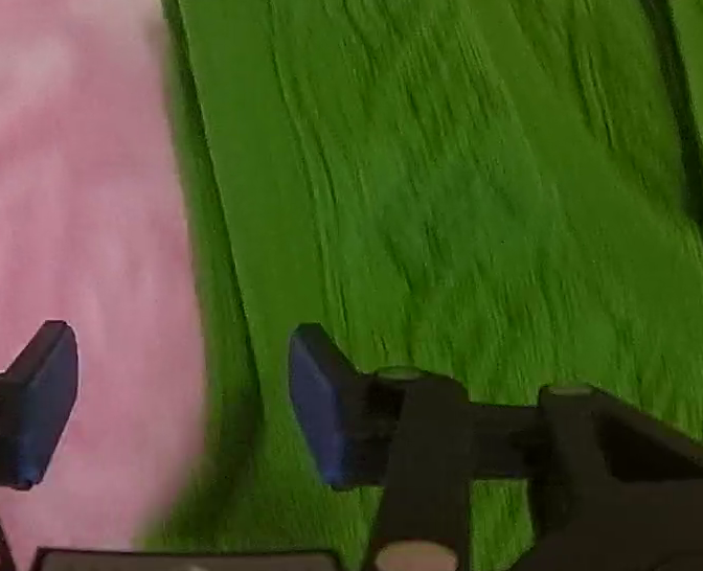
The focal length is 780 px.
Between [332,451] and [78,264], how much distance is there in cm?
11.9

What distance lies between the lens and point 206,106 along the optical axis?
8.40 inches

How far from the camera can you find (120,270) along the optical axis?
209mm

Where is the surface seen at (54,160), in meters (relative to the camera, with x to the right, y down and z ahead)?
(-0.082, -0.034, 0.204)

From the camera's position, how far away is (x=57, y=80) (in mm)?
207

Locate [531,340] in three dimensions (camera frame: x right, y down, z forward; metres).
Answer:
(0.056, 0.018, 0.240)

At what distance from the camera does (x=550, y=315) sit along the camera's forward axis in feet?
0.800

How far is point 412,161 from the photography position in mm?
233

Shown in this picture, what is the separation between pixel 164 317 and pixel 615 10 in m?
0.204

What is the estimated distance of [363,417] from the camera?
113mm

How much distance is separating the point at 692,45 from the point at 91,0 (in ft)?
0.747

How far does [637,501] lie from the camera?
7.5cm

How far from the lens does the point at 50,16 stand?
20.8 centimetres

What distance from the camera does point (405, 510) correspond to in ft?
0.255

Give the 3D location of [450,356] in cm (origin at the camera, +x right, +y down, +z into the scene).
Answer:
(2.9, 2.1, 23.0)

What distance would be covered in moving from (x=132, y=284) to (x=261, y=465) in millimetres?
61

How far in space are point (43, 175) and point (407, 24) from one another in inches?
4.85
